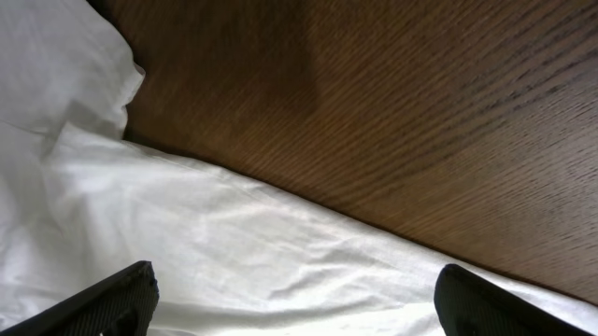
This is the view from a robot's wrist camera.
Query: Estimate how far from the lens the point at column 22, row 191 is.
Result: ~297mm.
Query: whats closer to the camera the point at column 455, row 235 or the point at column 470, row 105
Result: The point at column 470, row 105.
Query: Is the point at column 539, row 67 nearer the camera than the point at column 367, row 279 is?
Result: Yes.
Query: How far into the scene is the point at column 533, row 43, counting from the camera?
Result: ~126mm.
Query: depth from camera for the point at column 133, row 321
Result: ~82mm.
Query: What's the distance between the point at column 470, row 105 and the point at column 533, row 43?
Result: ~33mm.
